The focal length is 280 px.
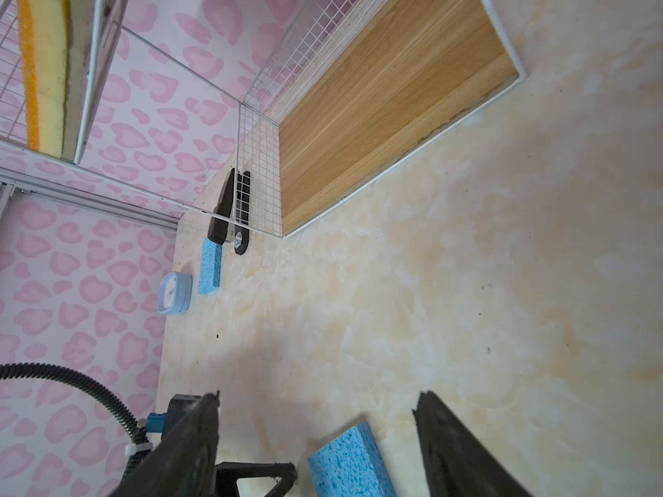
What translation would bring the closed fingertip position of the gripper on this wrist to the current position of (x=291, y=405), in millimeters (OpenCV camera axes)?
(-42, 123, 231)

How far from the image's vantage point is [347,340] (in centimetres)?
28.5

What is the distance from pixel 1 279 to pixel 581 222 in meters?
1.018

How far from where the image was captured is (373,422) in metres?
0.246

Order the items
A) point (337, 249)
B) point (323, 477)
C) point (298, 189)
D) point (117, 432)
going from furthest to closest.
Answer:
1. point (117, 432)
2. point (298, 189)
3. point (337, 249)
4. point (323, 477)

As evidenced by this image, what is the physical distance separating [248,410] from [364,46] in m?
0.471

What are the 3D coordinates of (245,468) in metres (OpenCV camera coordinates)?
(-0.090, 0.215, 0.284)

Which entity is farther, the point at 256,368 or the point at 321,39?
the point at 321,39

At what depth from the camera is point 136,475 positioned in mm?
59

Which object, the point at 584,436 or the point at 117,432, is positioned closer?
the point at 584,436

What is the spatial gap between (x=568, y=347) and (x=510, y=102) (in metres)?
0.166

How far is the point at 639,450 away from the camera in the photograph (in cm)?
14.4

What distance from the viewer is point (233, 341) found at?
45.4cm

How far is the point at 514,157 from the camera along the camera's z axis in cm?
21.1

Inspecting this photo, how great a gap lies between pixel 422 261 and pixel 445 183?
0.066m

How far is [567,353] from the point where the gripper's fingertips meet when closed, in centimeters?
16.2

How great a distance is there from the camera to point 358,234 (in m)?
0.304

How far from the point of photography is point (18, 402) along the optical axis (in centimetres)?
57.0

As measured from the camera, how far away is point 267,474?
287 mm

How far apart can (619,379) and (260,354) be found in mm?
354

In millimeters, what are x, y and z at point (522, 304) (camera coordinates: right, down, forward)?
(125, 35, 190)

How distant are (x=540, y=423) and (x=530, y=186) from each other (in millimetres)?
141

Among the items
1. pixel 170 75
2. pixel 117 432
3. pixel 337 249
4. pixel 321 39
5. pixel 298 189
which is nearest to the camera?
pixel 337 249

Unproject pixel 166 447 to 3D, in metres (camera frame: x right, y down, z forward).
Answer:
(-0.042, 0.047, 0.067)

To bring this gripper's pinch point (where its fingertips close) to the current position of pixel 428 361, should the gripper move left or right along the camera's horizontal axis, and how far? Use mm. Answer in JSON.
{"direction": "right", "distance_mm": 82}

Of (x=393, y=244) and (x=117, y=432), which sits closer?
(x=393, y=244)

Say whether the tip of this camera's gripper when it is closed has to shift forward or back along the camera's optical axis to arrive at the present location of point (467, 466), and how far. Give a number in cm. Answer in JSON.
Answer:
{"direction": "back", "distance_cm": 2.9}
